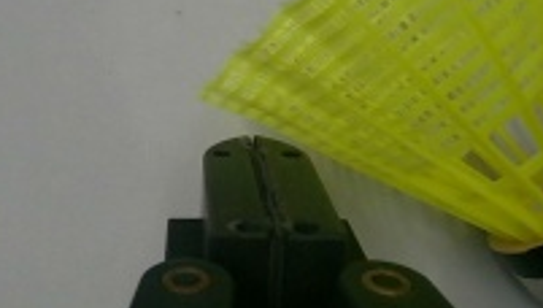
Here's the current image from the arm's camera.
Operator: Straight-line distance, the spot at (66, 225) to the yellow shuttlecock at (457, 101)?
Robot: 8.0 centimeters
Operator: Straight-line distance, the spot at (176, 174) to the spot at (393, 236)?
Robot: 4.6 centimeters
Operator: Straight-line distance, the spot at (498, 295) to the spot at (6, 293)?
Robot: 9.9 centimeters
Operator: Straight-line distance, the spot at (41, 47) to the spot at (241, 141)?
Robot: 6.0 centimeters
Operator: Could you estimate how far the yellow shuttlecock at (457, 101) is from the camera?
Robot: 9.1 centimeters
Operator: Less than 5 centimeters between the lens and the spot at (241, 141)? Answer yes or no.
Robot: No
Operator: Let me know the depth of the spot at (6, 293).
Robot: 11.7 centimeters
